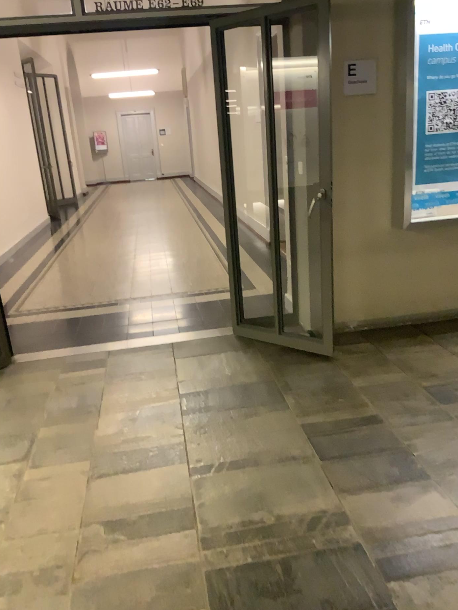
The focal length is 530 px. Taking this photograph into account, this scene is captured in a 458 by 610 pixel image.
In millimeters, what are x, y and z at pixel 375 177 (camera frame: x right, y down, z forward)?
(981, -857, 3518)

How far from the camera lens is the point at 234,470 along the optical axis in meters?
2.40

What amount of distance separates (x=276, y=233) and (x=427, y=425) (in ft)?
4.91

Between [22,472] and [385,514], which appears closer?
[385,514]

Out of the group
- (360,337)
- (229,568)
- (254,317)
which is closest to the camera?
(229,568)

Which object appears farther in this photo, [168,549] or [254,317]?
[254,317]

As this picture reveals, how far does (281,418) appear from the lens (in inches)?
110

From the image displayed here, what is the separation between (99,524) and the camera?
6.93ft

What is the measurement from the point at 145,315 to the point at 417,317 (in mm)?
2199

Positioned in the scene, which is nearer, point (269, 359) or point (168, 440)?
point (168, 440)

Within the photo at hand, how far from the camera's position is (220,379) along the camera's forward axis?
3279 mm

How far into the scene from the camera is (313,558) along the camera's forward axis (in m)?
1.87

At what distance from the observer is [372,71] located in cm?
331

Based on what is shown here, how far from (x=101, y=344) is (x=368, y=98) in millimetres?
2526

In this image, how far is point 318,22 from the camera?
2833mm

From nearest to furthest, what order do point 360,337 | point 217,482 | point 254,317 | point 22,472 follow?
point 217,482
point 22,472
point 360,337
point 254,317

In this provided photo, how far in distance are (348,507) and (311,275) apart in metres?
1.83

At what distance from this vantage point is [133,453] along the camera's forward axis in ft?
8.45

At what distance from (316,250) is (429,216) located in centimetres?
82

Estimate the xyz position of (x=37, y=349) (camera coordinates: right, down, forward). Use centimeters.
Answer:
(-143, 33, 392)

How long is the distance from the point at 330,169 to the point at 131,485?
2.30 metres

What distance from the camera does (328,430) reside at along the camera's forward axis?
2.65 m

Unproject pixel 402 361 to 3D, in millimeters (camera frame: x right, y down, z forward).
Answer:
(1109, 364, 3378)
